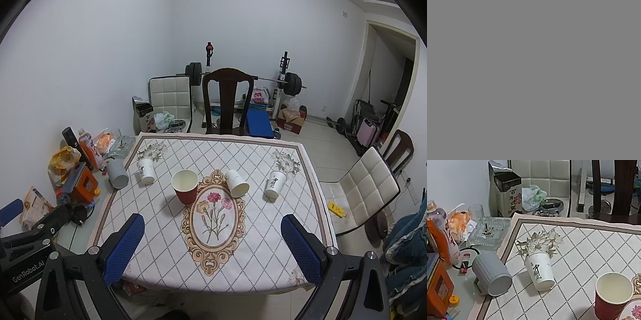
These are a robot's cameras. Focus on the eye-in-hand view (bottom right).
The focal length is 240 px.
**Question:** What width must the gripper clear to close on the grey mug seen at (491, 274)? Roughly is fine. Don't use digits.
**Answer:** Eighty-three millimetres

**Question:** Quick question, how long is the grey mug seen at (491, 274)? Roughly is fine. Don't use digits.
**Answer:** One hundred twenty-five millimetres

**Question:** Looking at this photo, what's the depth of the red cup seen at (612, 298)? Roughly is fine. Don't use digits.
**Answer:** Four hundred eighty-seven millimetres

